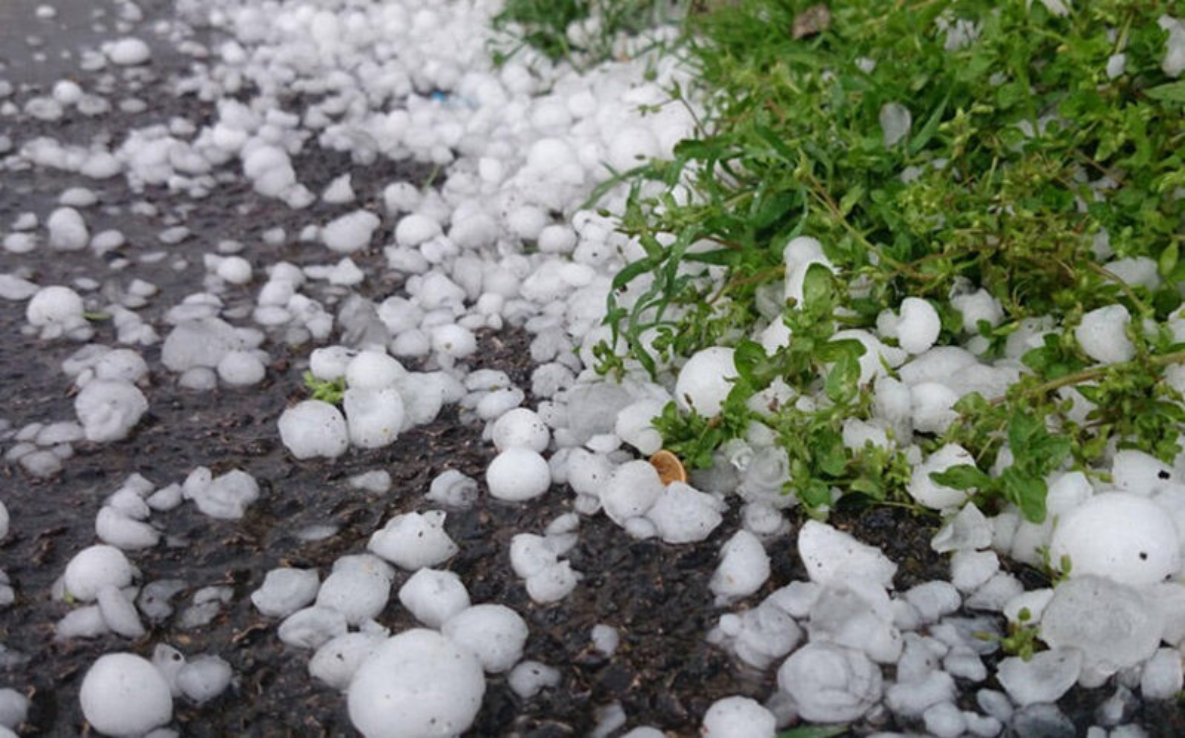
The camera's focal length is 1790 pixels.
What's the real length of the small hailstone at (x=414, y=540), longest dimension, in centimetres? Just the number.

1.6

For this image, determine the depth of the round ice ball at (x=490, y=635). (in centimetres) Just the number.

33.1

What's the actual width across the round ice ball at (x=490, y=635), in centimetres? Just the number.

1.5

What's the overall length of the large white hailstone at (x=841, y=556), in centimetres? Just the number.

1.9

